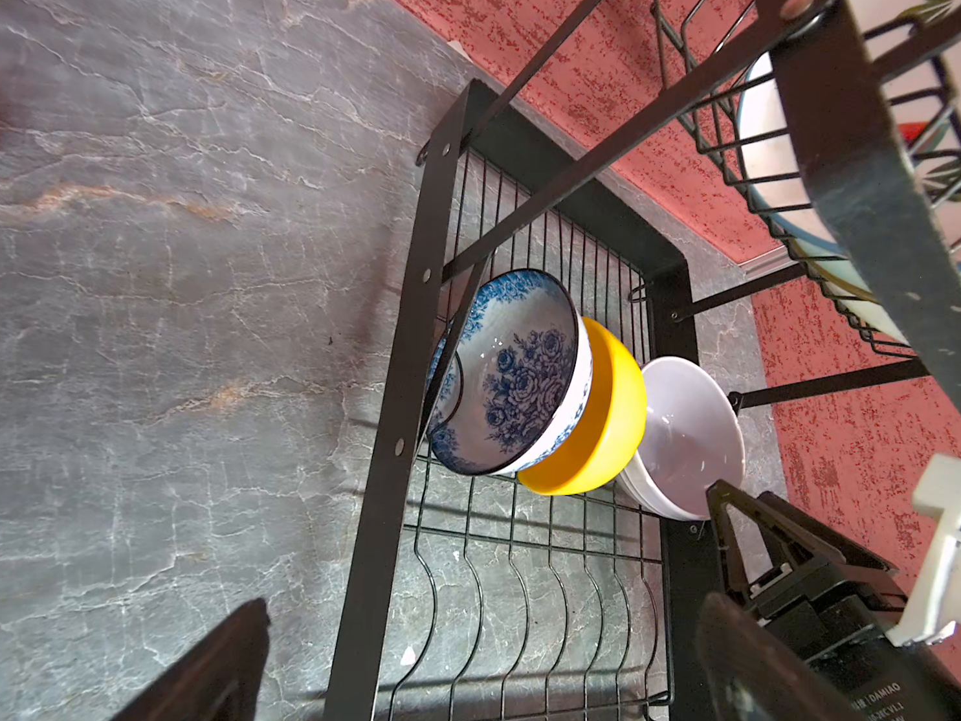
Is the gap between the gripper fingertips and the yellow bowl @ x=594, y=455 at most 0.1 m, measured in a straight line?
No
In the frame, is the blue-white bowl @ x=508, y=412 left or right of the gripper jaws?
right
